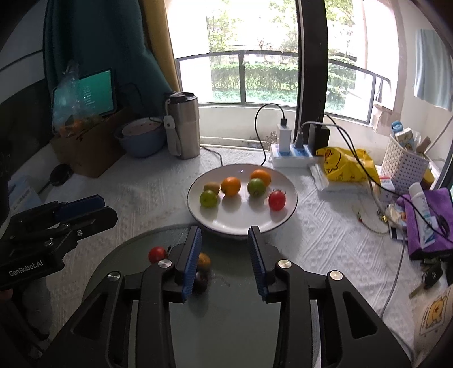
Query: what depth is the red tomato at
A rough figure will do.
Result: 26 centimeters.
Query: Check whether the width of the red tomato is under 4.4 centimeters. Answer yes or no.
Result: Yes.
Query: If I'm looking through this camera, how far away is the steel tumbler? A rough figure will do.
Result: 38 centimeters.
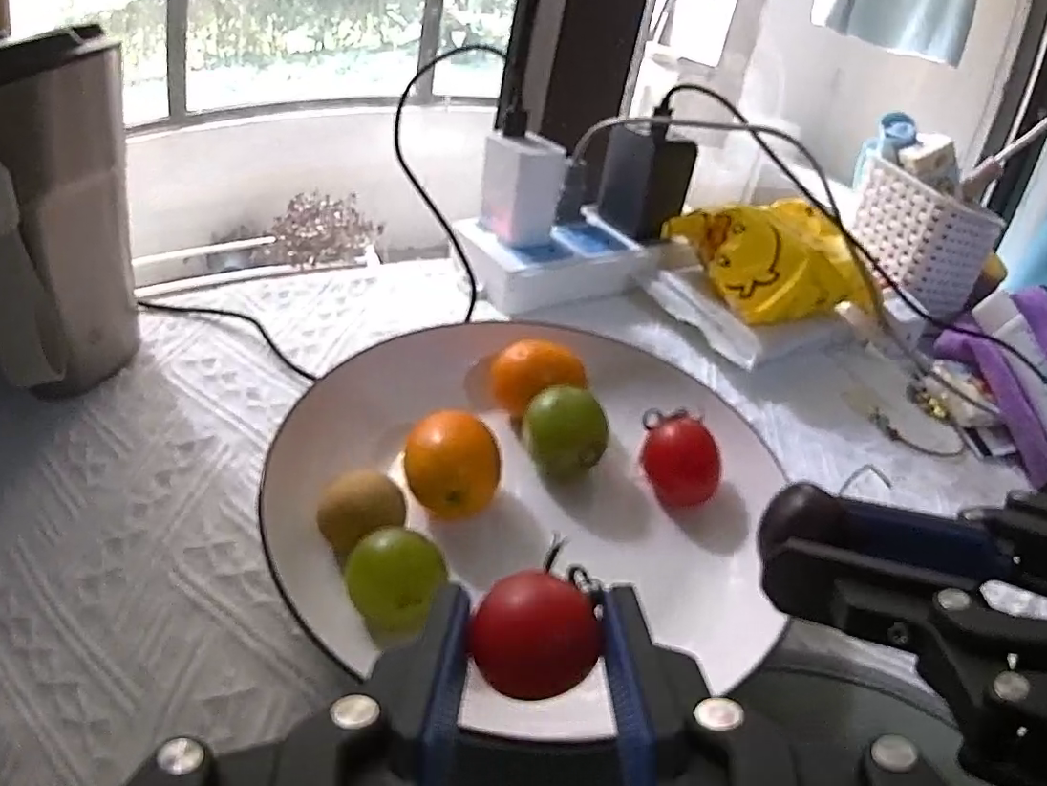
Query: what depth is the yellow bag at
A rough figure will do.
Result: 28 centimeters.
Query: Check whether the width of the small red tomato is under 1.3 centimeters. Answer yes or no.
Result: No.
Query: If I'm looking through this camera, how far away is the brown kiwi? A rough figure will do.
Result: 17 centimeters.
